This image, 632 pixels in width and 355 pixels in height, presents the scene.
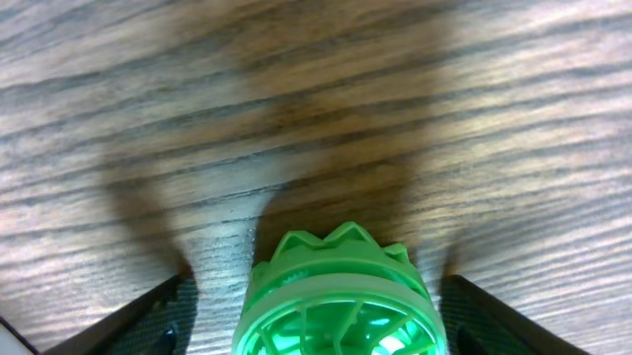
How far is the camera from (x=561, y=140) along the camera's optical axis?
77 millimetres

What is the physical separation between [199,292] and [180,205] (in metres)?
0.031

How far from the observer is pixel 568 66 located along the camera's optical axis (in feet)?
0.228

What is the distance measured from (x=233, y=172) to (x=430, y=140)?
0.048 m

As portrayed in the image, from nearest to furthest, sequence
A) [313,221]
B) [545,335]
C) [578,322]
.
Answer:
1. [545,335]
2. [313,221]
3. [578,322]

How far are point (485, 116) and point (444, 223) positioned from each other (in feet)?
0.099

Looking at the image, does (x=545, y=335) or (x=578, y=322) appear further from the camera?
(x=578, y=322)

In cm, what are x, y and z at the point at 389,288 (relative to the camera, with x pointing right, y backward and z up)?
(1.6, -6.8, -2.4)

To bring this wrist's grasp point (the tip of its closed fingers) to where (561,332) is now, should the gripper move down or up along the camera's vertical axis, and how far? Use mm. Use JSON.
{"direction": "down", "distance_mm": 20}

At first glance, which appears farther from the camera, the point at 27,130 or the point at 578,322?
the point at 578,322

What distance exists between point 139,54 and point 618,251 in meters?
0.138

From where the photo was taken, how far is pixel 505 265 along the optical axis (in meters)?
0.095

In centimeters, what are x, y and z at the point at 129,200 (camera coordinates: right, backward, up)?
(-4.7, -8.2, -0.6)

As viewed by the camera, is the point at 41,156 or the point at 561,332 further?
the point at 561,332

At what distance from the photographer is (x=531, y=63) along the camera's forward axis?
69mm

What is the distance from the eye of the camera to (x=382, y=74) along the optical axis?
0.069 metres

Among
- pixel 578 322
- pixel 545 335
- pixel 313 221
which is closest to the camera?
pixel 545 335

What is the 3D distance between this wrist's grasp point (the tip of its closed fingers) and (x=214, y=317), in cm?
3.4

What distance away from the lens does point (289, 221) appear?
8.6 centimetres

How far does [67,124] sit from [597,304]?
0.162m

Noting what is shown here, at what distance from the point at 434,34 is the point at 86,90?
0.247 feet

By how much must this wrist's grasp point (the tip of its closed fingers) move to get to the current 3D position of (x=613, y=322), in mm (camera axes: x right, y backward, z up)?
(102, -13, -15)

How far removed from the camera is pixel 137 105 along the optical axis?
7.1 cm

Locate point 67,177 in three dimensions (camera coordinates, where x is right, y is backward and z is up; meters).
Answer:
(-0.061, -0.078, 0.000)

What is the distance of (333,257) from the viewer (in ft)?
0.239

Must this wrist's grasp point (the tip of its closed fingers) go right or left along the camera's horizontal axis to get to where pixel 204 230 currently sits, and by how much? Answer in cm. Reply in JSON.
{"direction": "left", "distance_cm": 2.9}

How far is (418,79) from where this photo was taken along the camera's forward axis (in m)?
0.070
